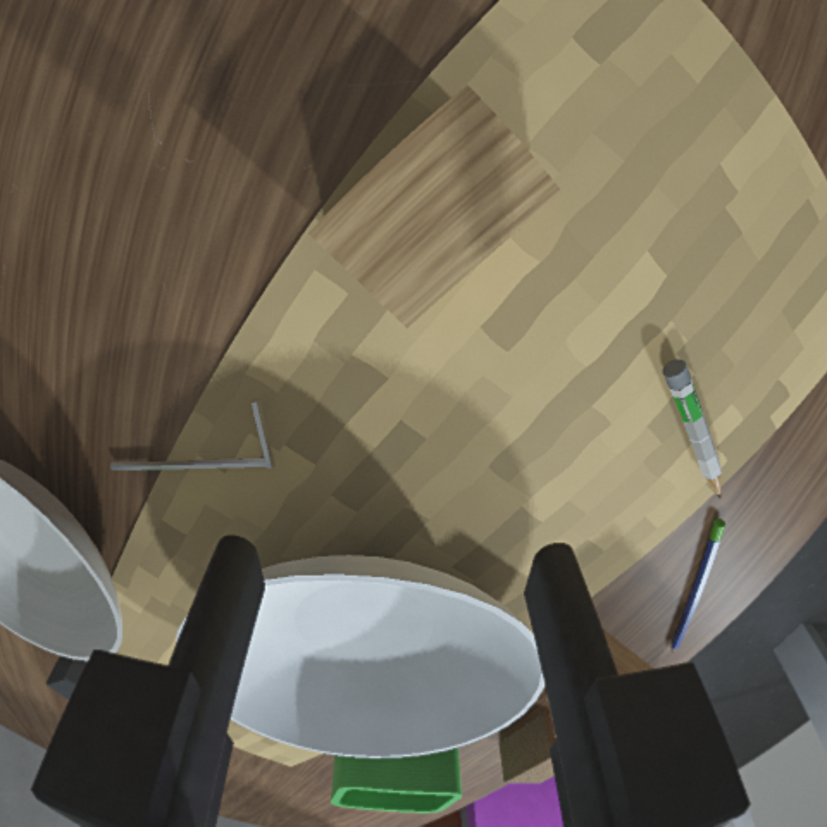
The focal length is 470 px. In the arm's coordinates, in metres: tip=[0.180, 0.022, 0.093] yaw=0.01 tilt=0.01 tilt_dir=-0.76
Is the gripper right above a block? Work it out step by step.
Block: at (436, 207)
Where the gripper would land: (397, 409)
Gap right in the picture ≈ 0.010 m
Gap up in the picture ≈ 0.077 m
Picture right, in the arm's axes = (cos(yaw), sin(yaw)) = (cos(0.01), sin(0.01)) = (1.000, 0.010)
Picture up, in the arm's axes = (-sin(yaw), cos(yaw)) = (-0.010, 1.000)
Move = gap right * picture right + gap up * picture up = 0.010 * (1.000, 0.010) + 0.077 * (-0.010, 1.000) = (0.009, 0.077) m
Target = tip + move = (0.180, 0.022) + (0.009, 0.077) = (0.189, 0.099) m
Distance to move = sqrt(0.009^2 + 0.077^2) = 0.078 m
Lined up (within 0.02 m)? 0.078 >= 0.02, so no
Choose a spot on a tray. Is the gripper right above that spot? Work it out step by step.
Tray: at (398, 779)
Where the gripper would land: (397, 409)
Gap right in the picture ≈ 0.006 m
Gap up in the picture ≈ -0.293 m
Picture right, in the arm's axes = (cos(yaw), sin(yaw)) = (cos(0.01), sin(0.01)) = (1.000, 0.010)
Picture up, in the arm's axes = (-sin(yaw), cos(yaw)) = (-0.010, 1.000)
Move = gap right * picture right + gap up * picture up = 0.006 * (1.000, 0.010) + (-0.293) * (-0.010, 1.000) = (0.009, -0.293) m
Target = tip + move = (0.180, 0.022) + (0.009, -0.293) = (0.189, -0.271) m
Distance to move = sqrt(0.009^2 + (-0.293)^2) = 0.293 m
Lined up (within 0.02 m)? 0.293 >= 0.02, so no
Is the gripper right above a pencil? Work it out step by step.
Pencil: at (695, 421)
Where the gripper would land: (397, 409)
Gap right in the picture ≈ 0.124 m
Gap up in the picture ≈ 0.003 m
Picture right, in the arm's axes = (cos(yaw), sin(yaw)) = (cos(0.01), sin(0.01)) = (1.000, 0.010)
Picture up, in the arm's axes = (-sin(yaw), cos(yaw)) = (-0.010, 1.000)
Move = gap right * picture right + gap up * picture up = 0.124 * (1.000, 0.010) + 0.003 * (-0.010, 1.000) = (0.124, 0.004) m
Target = tip + move = (0.180, 0.022) + (0.124, 0.004) = (0.304, 0.026) m
Distance to move = sqrt(0.124^2 + 0.004^2) = 0.124 m
Lined up (within 0.02 m)? 0.124 >= 0.02, so no
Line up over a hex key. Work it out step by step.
Hex key: at (212, 464)
Where the gripper would land: (397, 409)
Gap right in the picture ≈ -0.077 m
Gap up in the picture ≈ -0.025 m
Picture right, in the arm's axes = (cos(yaw), sin(yaw)) = (cos(0.01), sin(0.01)) = (1.000, 0.010)
Picture up, in the arm's axes = (-sin(yaw), cos(yaw)) = (-0.010, 1.000)
Move = gap right * picture right + gap up * picture up = -0.077 * (1.000, 0.010) + (-0.025) * (-0.010, 1.000) = (-0.077, -0.026) m
Target = tip + move = (0.180, 0.022) + (-0.077, -0.026) = (0.103, -0.004) m
Distance to move = sqrt((-0.077)^2 + (-0.026)^2) = 0.081 m
Lined up already (within 0.02 m)? 0.081 >= 0.02, so no
